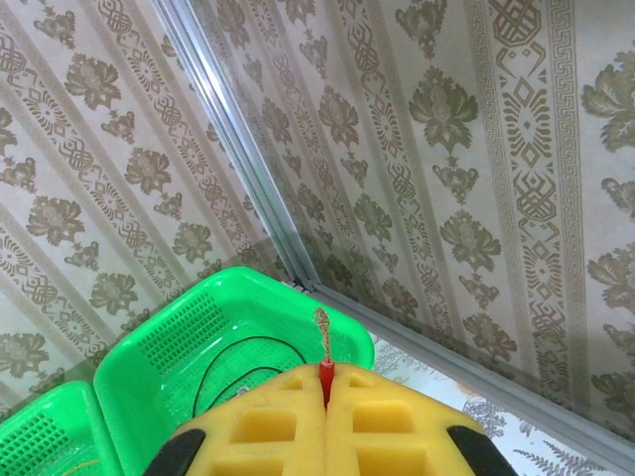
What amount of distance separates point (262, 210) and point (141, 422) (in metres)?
0.373

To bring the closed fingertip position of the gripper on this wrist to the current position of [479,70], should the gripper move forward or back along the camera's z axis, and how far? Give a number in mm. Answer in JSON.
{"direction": "forward", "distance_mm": 182}

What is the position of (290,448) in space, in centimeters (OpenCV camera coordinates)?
(-0.5, 3.3, 6.0)

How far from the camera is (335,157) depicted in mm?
479

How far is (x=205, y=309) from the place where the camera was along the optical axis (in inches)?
25.10

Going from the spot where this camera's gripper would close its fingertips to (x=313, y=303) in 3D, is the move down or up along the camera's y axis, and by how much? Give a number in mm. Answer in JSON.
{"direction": "down", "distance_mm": 47}

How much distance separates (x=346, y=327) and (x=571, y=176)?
0.263 meters

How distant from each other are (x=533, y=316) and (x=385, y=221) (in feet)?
0.622

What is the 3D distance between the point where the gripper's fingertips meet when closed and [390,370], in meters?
0.419

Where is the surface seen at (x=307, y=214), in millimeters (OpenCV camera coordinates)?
(-22, -38, 641)

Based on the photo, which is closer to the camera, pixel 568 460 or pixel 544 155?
pixel 544 155

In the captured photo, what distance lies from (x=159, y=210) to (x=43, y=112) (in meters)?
0.194

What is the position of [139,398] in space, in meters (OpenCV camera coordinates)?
(-0.258, 0.228, 0.547)

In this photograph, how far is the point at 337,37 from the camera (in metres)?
0.361

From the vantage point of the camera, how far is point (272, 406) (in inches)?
2.82

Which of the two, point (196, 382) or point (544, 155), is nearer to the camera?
point (544, 155)

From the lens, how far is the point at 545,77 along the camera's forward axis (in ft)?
0.802

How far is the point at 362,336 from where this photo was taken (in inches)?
16.19

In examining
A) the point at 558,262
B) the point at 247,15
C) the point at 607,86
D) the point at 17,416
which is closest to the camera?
the point at 607,86

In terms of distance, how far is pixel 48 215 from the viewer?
0.521 metres

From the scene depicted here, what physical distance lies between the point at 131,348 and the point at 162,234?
178 mm

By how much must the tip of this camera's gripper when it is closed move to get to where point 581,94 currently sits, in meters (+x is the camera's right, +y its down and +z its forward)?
(0.159, -0.123, 0.141)

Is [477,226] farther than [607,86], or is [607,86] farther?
[477,226]

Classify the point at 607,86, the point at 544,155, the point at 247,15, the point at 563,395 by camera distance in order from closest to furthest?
the point at 607,86 < the point at 544,155 < the point at 563,395 < the point at 247,15

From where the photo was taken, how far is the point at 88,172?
1.766 feet

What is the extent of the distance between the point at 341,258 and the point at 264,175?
19.3cm

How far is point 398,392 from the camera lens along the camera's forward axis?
0.247ft
